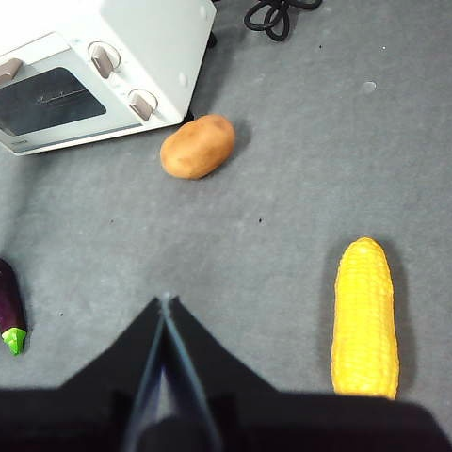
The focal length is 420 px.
The potato seen at (201, 145) within 20cm of the fingers' ends? True or false?

False

